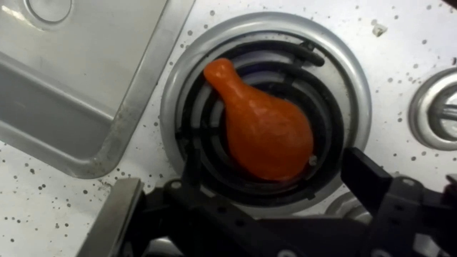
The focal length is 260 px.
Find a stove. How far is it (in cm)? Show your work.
Position in the image: (292, 60)
Endpoints: (175, 64), (342, 148)
Span in the image = √((342 − 175)² + (148 − 64)²) = 187 px
Real span ≈ 11.0 cm
Distance from the camera = focal length × real span ÷ span in the image = 260 × 11.0 ÷ 187 = 15.3 cm
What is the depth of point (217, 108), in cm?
15.2
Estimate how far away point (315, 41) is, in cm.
14.9
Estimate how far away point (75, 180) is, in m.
0.188
